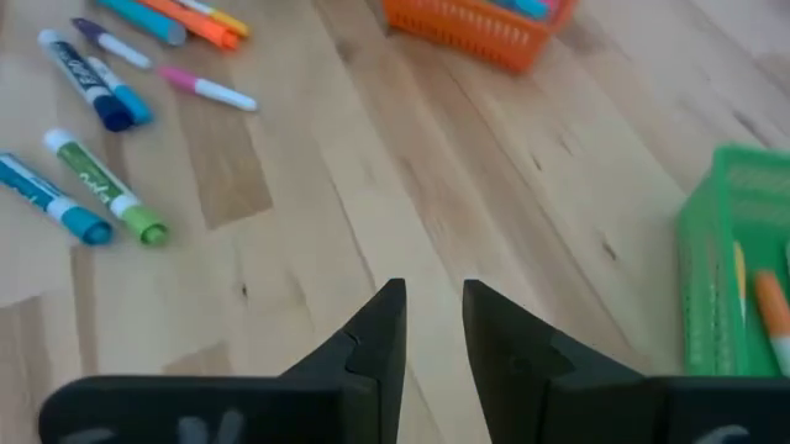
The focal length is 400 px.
Question: How far to go forward till I'm level with the teal marker at (89, 227)?
Answer: The teal marker at (89, 227) is 13.5 cm ahead.

Question: The pink-capped marker at (179, 78) closer than 10 cm to the fingertips?
Answer: no

Question: Tell me if the teal marker at (89, 227) is further right than the fingers.
Answer: no

Question: How far is the lime marker at (143, 222) displaced sideways from the gripper fingers?
Answer: 17.0 cm to the left, more or less.

Question: how far in front of the tool tip is the lime marker at (143, 222), along the approach
Answer: 13.7 cm forward.

